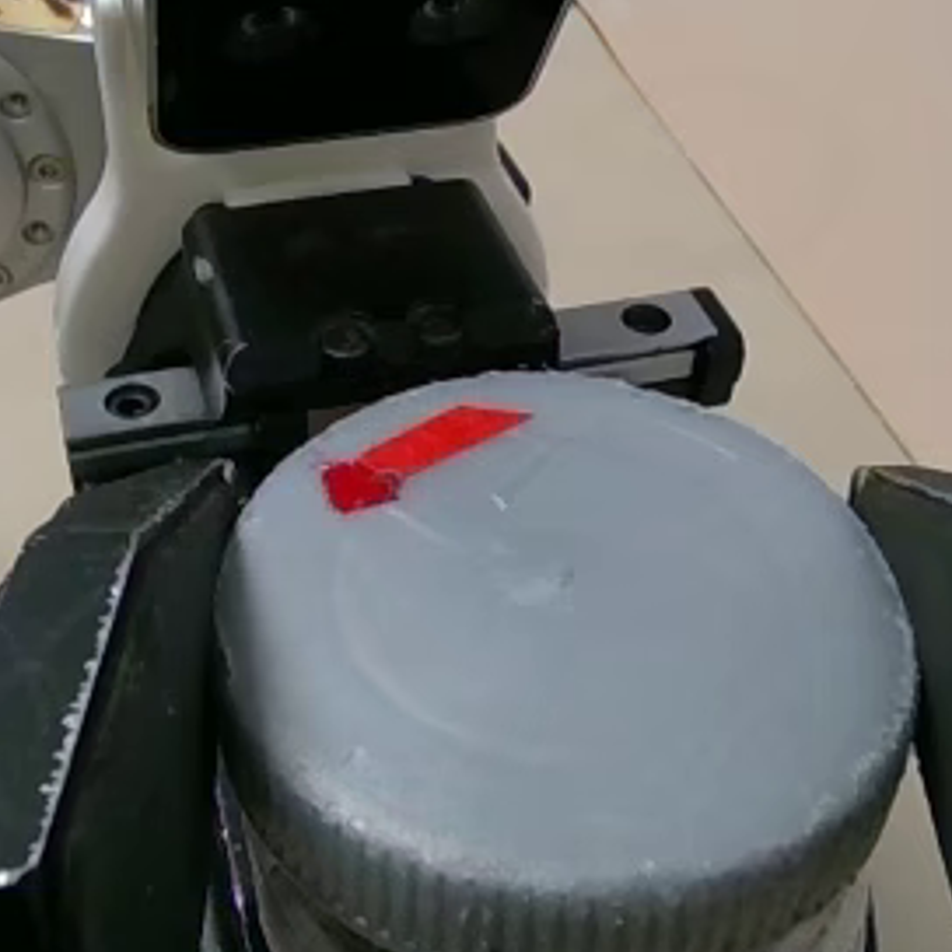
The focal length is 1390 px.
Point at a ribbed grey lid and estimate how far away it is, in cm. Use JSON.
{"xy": [575, 698], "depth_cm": 8.5}
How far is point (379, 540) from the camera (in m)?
0.096
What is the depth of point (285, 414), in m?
0.143
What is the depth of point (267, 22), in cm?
12.7
